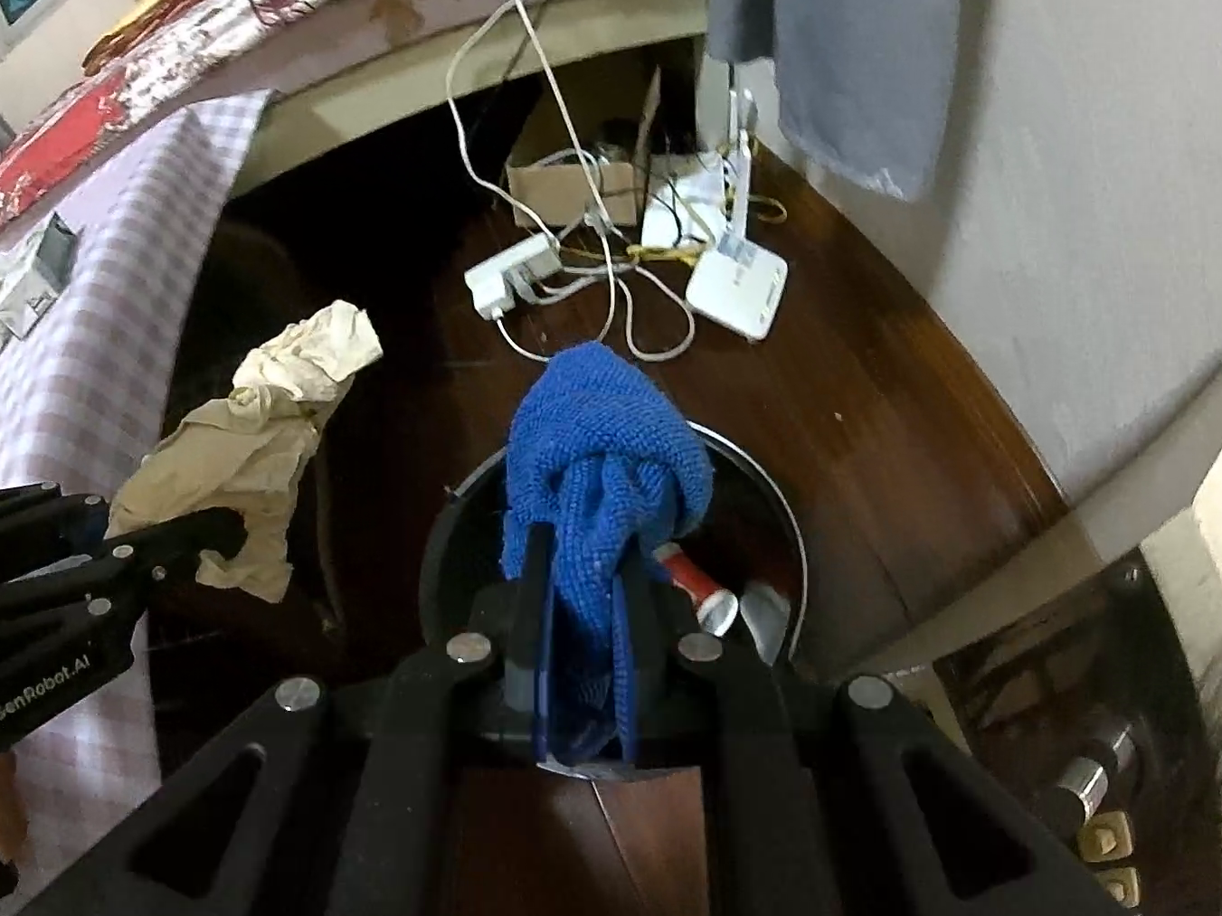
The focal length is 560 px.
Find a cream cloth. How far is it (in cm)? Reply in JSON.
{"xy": [272, 406], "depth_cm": 16.9}
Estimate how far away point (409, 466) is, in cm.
66.3
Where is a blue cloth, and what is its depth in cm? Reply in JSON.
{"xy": [602, 460], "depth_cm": 11.2}
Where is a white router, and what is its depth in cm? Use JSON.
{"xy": [738, 293], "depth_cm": 68.5}
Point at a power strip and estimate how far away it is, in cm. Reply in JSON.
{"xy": [518, 266], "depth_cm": 74.6}
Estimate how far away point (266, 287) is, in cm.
64.4
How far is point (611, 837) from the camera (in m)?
0.403
